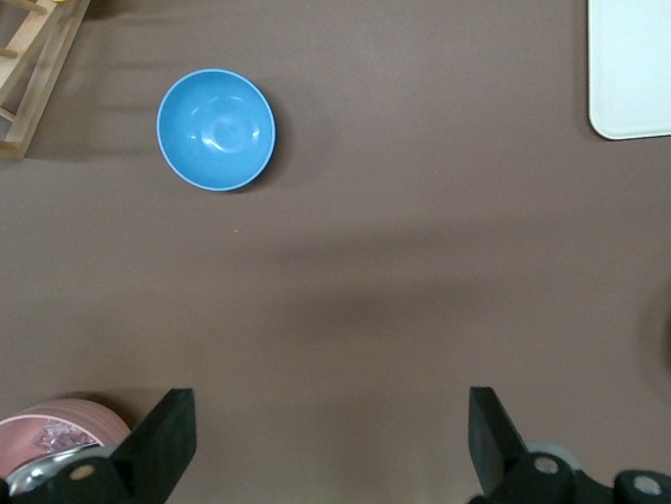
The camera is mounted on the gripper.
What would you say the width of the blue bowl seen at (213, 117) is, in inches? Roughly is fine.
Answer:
around 5 inches
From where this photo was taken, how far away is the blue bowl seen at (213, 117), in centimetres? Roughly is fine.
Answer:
around 55 centimetres
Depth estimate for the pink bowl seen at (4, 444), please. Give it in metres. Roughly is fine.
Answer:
around 0.60 metres
